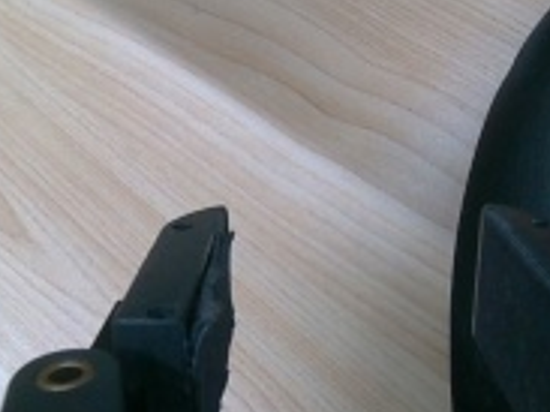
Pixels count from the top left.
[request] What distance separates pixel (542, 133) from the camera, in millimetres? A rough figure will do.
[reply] about 148mm
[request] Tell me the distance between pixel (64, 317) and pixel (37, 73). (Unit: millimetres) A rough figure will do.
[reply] about 100mm
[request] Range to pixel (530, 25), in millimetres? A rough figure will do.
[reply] about 255mm
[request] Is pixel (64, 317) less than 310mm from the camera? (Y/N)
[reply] Y
